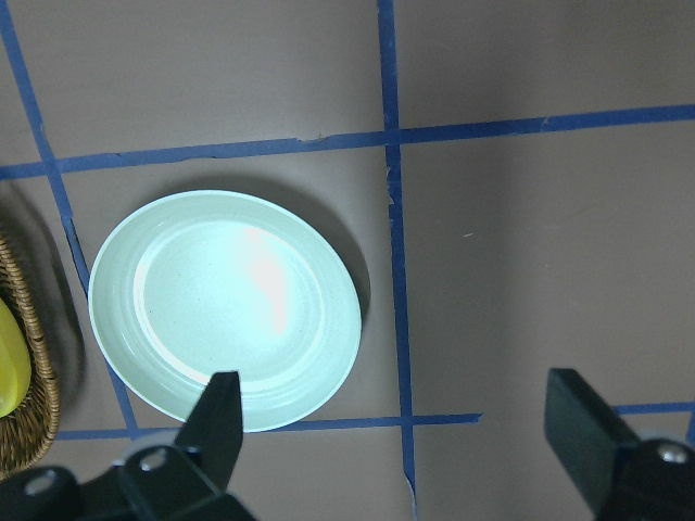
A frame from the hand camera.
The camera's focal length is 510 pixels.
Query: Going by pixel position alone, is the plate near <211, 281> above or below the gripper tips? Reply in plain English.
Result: In the shot, the plate near <211, 281> is above the gripper tips.
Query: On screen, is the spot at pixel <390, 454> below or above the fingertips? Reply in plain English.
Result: In the frame, the spot at pixel <390, 454> is below the fingertips.
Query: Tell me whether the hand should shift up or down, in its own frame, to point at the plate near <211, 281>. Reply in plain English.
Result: To aim directly at the plate near <211, 281>, the end effector must shift, in its own frame, down.
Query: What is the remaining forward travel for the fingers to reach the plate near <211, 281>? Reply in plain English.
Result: The plate near <211, 281> lies ahead of the gripper tips, along the gripper axis, by 213 millimeters.
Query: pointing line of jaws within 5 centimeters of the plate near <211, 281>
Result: No
